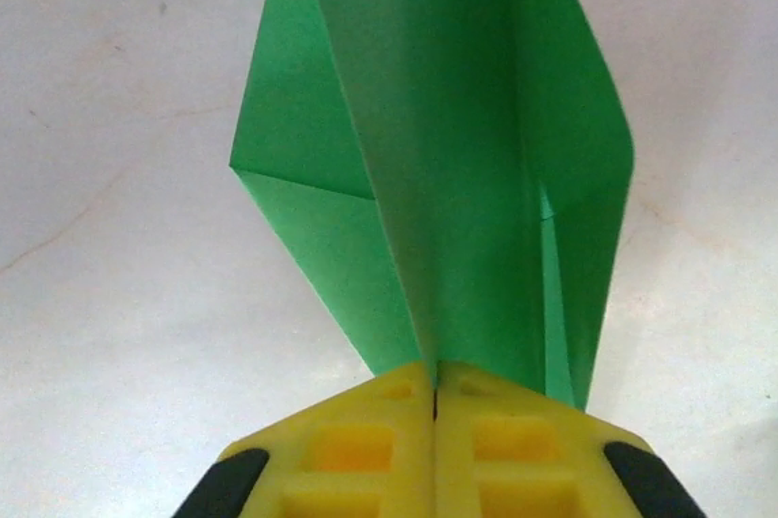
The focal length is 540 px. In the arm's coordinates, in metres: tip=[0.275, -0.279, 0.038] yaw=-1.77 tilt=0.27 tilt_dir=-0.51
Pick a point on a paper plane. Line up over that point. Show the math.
Paper plane: at (441, 136)
Going straight down, the gripper lands at: (432, 361)
Gap right in the picture: about 0.002 m
Gap up in the picture: about 0.043 m
Picture right, in the arm's axes = (cos(yaw), sin(yaw)) = (cos(-1.77), sin(-1.77)) = (-0.198, -0.980)
Picture up, in the arm's axes = (-sin(yaw), cos(yaw)) = (0.980, -0.198)
Move = gap right * picture right + gap up * picture up = 0.002 * (-0.198, -0.980) + 0.043 * (0.980, -0.198) = (0.042, -0.010) m
Goal = tip + move = (0.275, -0.279) + (0.042, -0.010) = (0.317, -0.289) m
Distance to move = sqrt(0.042^2 + (-0.010)^2) = 0.043 m
Lined up already (within 0.02 m)? 0.043 >= 0.02, so no
